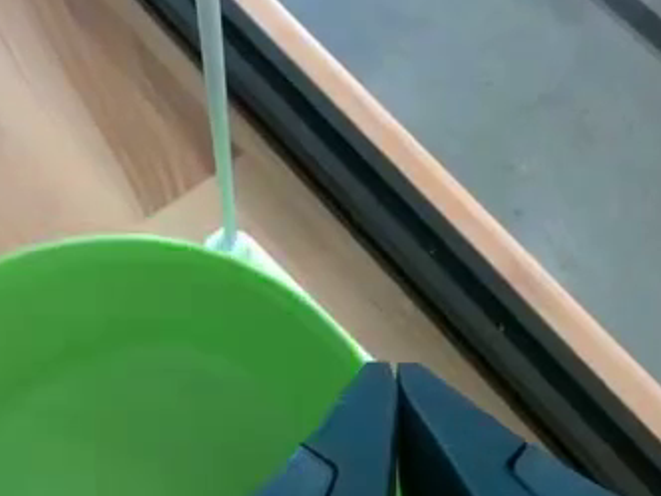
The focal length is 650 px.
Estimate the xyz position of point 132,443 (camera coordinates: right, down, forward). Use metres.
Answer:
(-0.048, 0.047, 0.155)

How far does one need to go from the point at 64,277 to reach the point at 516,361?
0.401 ft

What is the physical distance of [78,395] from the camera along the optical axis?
0.152m

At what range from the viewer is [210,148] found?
0.224 m

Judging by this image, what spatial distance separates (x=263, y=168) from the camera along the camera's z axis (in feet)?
0.728

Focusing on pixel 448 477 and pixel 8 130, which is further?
pixel 8 130

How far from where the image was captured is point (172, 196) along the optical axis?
216 mm

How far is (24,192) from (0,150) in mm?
18

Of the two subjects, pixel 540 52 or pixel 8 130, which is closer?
pixel 8 130

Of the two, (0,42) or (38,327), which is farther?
(0,42)

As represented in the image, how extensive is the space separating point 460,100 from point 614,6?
1.470ft

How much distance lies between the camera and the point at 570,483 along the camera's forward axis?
0.064 metres

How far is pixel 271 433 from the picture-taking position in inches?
6.07

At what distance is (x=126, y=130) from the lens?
0.225m

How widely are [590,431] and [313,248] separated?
10.0 cm

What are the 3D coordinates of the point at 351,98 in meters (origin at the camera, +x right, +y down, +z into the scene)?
(0.007, -0.050, 0.223)

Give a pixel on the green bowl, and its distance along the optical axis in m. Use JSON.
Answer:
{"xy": [72, 429], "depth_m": 0.152}

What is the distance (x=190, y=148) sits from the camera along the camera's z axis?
22.4cm
